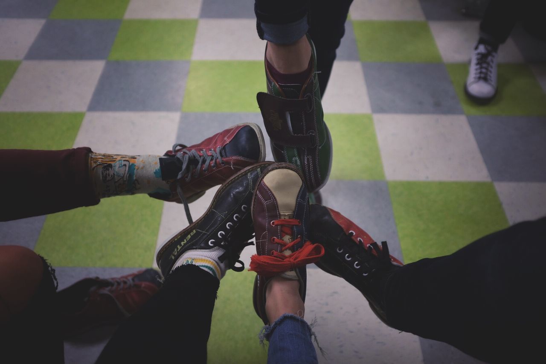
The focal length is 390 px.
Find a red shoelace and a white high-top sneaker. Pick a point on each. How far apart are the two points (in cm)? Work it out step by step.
Red shoelace: at (282, 259), depth ~ 81.6 cm
White high-top sneaker: at (482, 74), depth ~ 131.3 cm
Gap across the image ~ 86.2 cm
Depth gap = 131.3 - 81.6 = 49.7 cm
Distance = sqrt(gap across the image**2 + depth gap**2) = sqrt(86.2**2 + 49.7**2) = 99.5 cm
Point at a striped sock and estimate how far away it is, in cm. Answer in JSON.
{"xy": [204, 260], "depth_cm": 81.3}
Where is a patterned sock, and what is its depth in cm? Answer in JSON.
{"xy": [126, 174], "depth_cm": 83.9}
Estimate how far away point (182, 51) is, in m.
1.457
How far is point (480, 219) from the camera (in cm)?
107.6
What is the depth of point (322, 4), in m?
0.781
